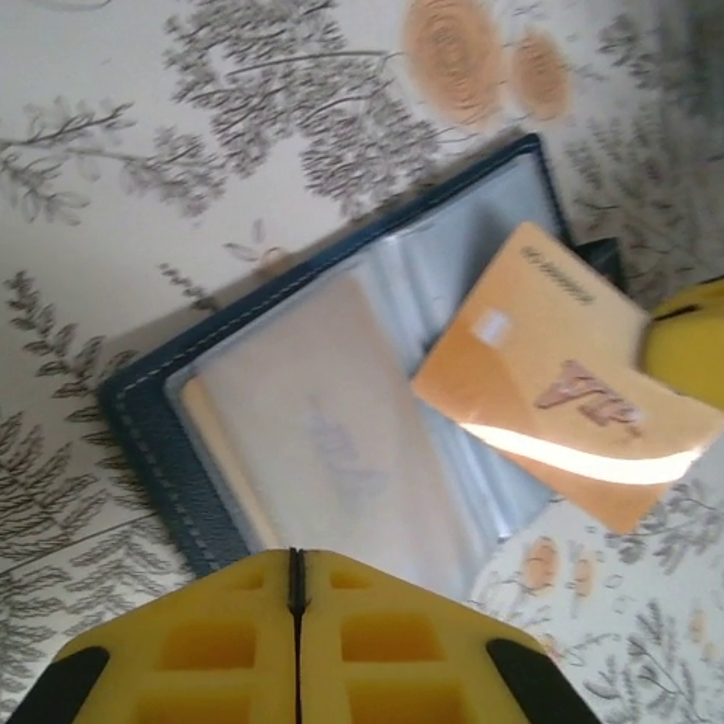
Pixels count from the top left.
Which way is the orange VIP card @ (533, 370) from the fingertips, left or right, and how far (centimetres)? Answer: Close to 6.6 centimetres to the right.
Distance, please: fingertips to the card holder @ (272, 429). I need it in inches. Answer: 1.7 inches.
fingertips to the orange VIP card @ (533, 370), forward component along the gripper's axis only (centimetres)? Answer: Close to 7.4 centimetres.
